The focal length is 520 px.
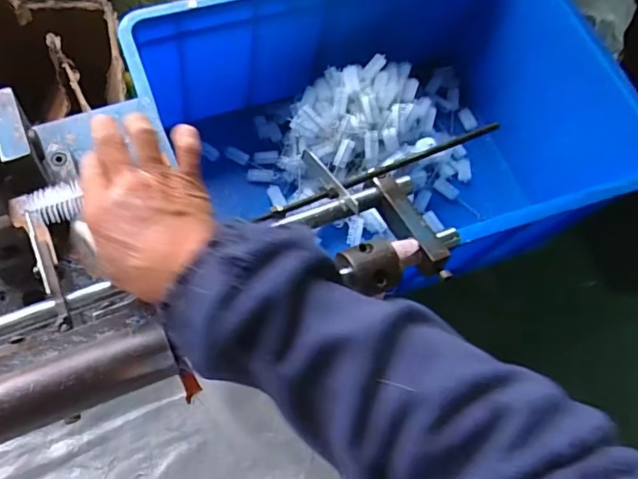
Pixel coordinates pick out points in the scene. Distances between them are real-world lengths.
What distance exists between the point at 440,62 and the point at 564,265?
0.479 metres

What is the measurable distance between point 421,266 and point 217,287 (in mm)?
178

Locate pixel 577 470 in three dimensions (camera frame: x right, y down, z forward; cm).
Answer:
(10.2, 9.4, 22.4)

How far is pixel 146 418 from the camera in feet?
1.304

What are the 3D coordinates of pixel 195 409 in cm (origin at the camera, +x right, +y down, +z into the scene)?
(-10.1, 13.8, 40.7)

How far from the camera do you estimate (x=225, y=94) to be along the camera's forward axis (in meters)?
0.817

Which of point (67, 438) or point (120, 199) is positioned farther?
point (67, 438)

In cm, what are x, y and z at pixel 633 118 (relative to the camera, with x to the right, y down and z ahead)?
(38.0, -14.8, 71.4)

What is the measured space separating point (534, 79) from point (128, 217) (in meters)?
0.743

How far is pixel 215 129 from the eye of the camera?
0.852 metres

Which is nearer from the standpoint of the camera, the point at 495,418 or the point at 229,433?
the point at 495,418

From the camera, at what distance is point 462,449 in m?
0.248

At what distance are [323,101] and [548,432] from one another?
2.130 ft

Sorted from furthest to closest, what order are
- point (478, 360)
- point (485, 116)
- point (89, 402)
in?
point (485, 116) → point (89, 402) → point (478, 360)

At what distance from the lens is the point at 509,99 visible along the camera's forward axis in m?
0.899

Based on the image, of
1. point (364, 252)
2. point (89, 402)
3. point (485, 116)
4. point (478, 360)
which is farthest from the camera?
point (485, 116)

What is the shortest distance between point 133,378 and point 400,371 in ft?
0.543

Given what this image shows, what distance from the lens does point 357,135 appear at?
0.781m

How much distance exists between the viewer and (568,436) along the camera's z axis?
0.774 ft

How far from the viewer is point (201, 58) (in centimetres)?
74.2

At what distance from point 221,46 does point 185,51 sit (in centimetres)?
5.5

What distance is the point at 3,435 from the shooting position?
27.9cm

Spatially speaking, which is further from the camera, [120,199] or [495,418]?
[120,199]
